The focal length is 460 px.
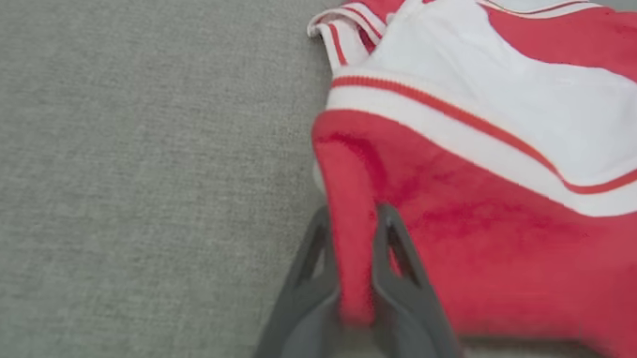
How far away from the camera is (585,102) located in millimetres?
193

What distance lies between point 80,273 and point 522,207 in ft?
0.405

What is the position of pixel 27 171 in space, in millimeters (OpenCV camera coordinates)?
(-88, -2, 149)

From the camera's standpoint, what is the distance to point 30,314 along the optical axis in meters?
0.119

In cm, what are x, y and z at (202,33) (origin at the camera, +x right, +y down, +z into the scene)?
(-5.1, -6.6, 21.4)

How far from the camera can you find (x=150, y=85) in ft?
0.600

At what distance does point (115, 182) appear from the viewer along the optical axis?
0.490ft

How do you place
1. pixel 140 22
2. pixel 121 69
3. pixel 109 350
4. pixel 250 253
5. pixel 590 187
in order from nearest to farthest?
pixel 109 350 → pixel 250 253 → pixel 590 187 → pixel 121 69 → pixel 140 22

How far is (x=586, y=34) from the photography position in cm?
26.1

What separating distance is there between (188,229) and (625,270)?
0.434 feet

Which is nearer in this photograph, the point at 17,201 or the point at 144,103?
the point at 17,201

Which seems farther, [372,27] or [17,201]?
[372,27]

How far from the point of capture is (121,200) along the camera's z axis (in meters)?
0.144

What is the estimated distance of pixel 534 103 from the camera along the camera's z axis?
19.1 centimetres

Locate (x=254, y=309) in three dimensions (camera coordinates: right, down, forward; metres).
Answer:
(-0.016, 0.035, 0.124)

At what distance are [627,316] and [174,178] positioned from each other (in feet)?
0.473

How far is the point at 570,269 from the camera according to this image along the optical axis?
12.8cm

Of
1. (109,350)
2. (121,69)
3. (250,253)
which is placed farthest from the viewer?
(121,69)

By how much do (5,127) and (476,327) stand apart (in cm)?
16.0

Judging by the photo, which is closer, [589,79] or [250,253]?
[250,253]

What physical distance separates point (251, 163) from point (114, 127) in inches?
1.92

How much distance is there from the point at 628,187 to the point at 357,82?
4.48 inches

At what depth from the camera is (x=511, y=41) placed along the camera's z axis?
0.237 meters
